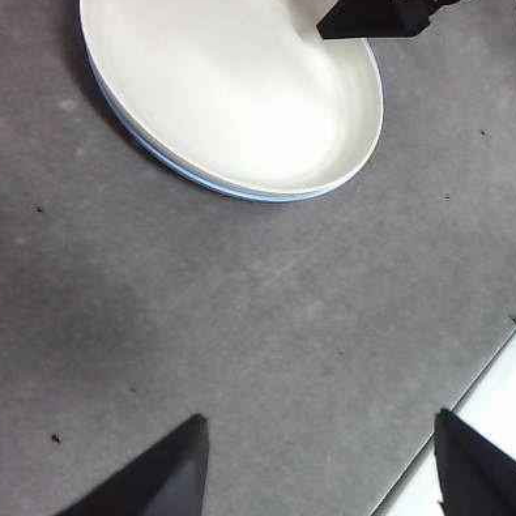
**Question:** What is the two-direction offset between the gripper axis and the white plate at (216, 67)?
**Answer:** 7.3 centimeters left and 6.9 centimeters up

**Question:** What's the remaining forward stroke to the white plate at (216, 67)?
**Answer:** 32.0 centimeters

